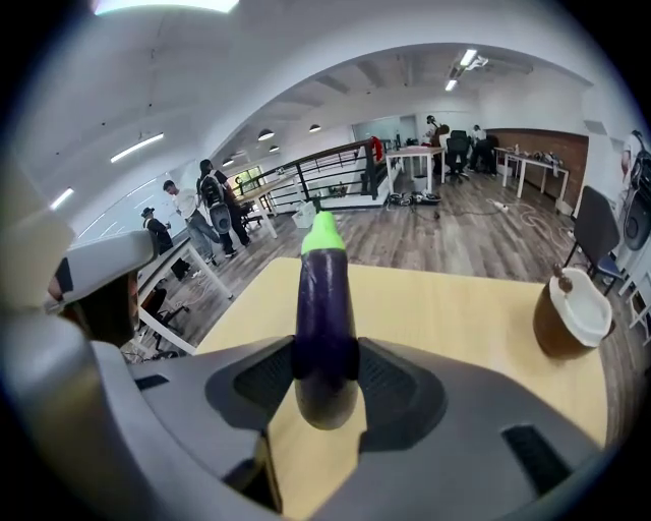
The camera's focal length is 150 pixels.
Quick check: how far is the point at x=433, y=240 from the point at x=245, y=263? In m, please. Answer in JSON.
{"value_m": 2.43}
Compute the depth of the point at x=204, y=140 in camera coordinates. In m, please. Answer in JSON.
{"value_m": 2.80}
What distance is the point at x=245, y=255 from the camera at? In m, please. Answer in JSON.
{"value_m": 2.32}
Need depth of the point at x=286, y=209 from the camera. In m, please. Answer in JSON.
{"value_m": 3.48}
